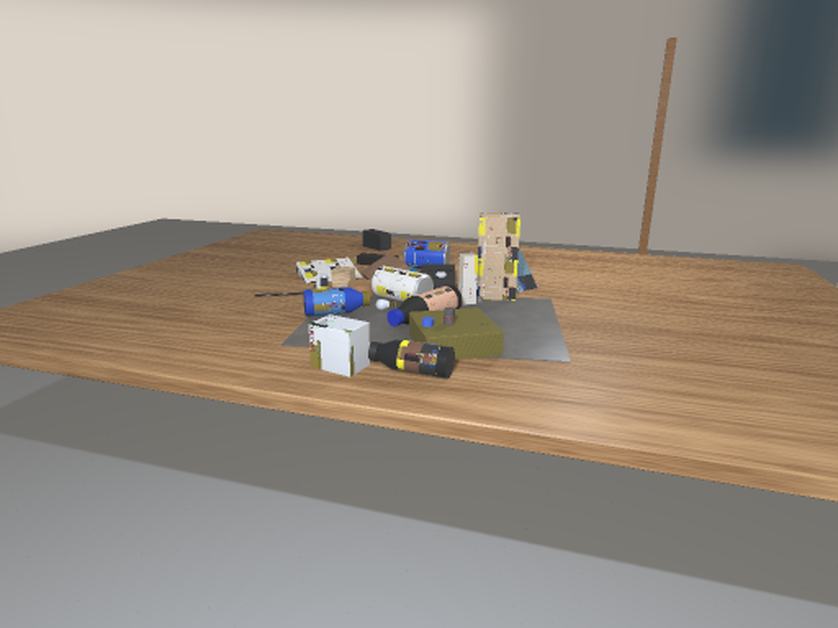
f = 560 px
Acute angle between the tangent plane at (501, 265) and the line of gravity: 0°
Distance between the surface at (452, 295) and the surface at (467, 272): 8 centimeters
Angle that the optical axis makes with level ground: 19°
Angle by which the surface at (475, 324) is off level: 1°
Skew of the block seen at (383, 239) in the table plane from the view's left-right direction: 50°
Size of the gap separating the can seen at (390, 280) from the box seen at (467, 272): 5 centimeters
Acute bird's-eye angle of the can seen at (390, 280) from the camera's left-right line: 38°
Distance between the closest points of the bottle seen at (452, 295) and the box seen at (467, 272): 4 centimeters
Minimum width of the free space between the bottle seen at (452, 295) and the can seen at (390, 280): 3 centimeters
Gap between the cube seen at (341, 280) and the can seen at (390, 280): 9 centimeters
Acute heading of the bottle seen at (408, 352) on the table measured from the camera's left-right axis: 20°
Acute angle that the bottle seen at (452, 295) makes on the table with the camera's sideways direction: 49°
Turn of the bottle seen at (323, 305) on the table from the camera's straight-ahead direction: 73°
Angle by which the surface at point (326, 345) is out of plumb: 0°
